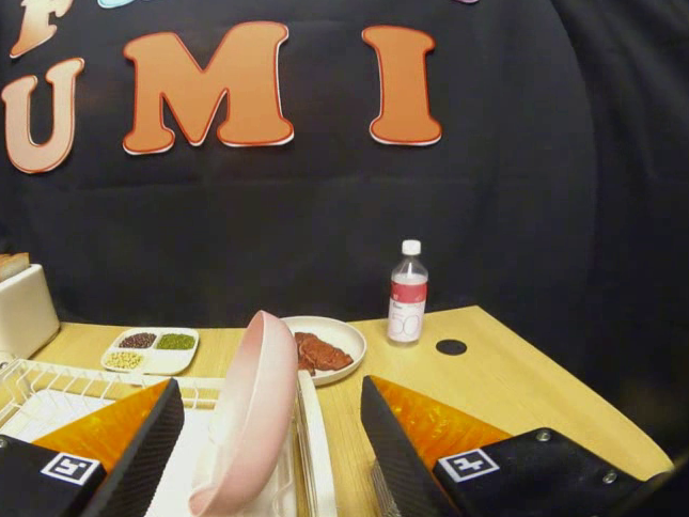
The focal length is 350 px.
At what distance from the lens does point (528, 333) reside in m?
0.83

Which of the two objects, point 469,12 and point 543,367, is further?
point 469,12

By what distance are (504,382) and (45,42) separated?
4.091 ft

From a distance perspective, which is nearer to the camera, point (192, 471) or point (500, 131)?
point (192, 471)

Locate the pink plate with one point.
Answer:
(252, 419)

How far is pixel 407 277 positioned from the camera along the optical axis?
547 millimetres

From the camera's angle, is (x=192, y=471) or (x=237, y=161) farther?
(x=237, y=161)

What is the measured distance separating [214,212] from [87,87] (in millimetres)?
454

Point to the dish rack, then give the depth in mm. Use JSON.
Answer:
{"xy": [314, 472], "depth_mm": 184}

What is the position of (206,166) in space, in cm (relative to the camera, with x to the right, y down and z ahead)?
(-26.4, -20.9, 62.3)

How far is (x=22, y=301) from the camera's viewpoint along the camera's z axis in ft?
1.32

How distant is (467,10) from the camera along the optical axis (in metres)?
0.60

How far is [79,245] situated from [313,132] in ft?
1.95

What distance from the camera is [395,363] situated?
1.717ft

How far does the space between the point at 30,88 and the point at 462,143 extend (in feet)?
3.37

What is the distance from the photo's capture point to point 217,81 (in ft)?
1.89

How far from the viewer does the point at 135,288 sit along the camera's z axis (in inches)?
26.40

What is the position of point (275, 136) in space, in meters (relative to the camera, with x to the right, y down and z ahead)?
(-0.126, -0.271, 0.627)

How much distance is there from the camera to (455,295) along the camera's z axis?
783mm
